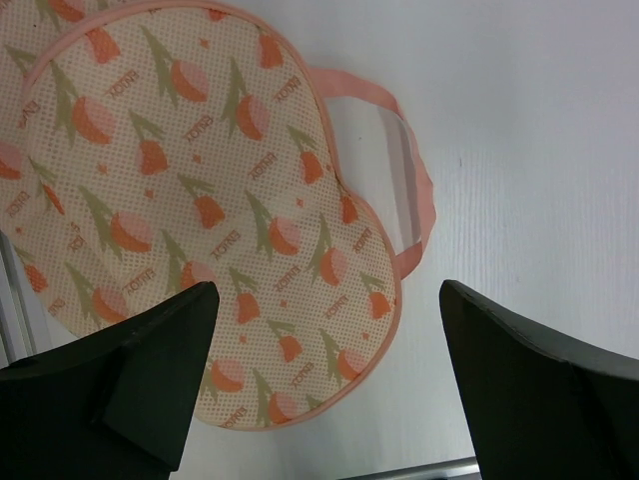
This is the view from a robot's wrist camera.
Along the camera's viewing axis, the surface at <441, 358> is 0.345 m out.
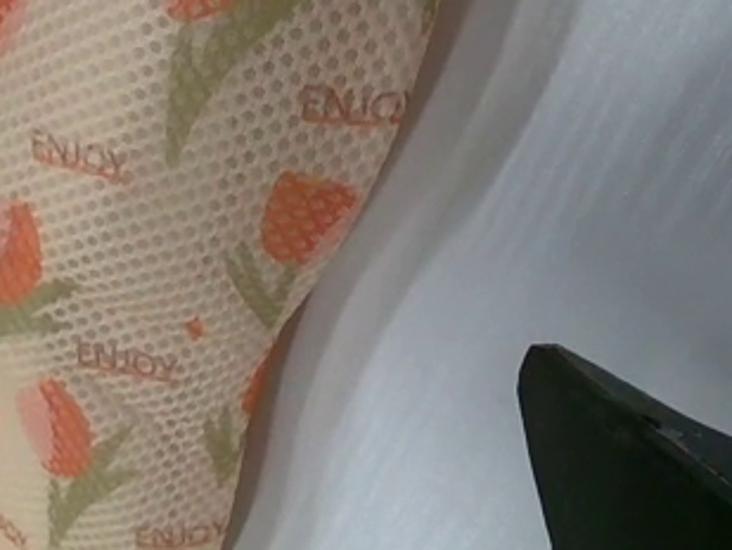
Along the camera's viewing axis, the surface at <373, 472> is 0.215 m out.
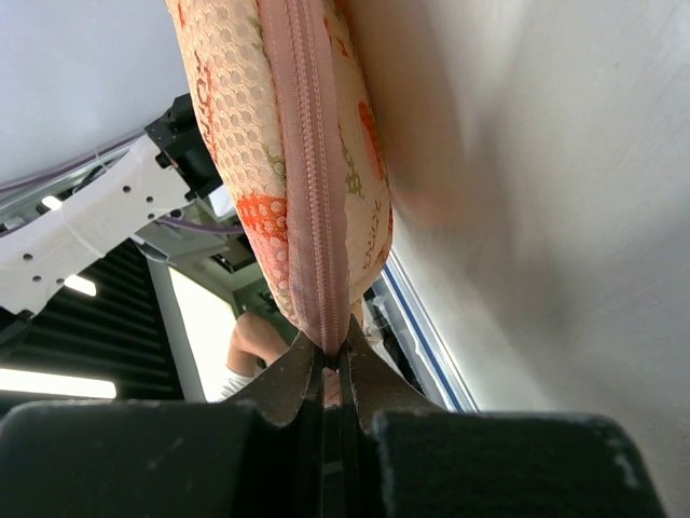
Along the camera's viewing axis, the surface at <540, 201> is 0.071 m out.
